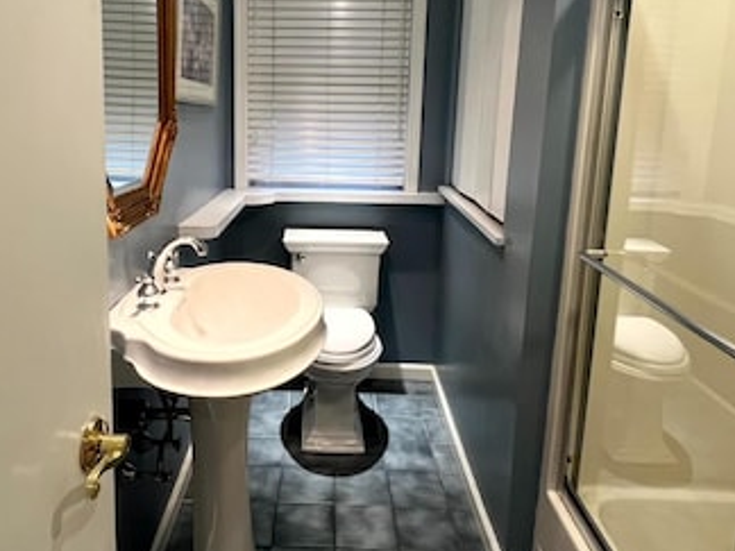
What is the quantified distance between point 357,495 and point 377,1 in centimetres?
210

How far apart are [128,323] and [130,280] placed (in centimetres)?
24

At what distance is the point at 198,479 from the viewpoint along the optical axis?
5.01 ft

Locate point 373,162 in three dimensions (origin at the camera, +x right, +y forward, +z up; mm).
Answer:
(16, 2740, 577)

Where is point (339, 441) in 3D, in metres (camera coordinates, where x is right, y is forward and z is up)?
(-0.14, 2.48, -0.67)

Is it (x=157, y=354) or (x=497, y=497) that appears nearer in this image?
(x=157, y=354)

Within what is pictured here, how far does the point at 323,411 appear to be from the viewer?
8.01 ft

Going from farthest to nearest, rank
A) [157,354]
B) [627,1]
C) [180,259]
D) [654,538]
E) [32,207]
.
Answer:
[180,259], [654,538], [627,1], [157,354], [32,207]

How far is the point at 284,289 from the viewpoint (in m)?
1.57

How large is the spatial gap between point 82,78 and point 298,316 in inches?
30.2

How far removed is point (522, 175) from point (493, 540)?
115 cm

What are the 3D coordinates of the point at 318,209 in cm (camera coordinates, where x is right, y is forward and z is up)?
(-25, 273, 34)

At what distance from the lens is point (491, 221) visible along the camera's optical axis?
6.68 ft

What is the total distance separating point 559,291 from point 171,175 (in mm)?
1210

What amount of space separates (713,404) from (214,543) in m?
1.38

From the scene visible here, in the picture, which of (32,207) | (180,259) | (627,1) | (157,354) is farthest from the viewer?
(180,259)

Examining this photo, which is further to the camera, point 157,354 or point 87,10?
point 157,354

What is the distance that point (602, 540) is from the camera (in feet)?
5.15

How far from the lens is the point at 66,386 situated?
0.70 metres

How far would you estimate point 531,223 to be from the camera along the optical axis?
1593mm

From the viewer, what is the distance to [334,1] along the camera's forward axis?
2.48m

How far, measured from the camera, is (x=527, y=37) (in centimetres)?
163

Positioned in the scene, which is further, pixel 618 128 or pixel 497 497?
pixel 497 497
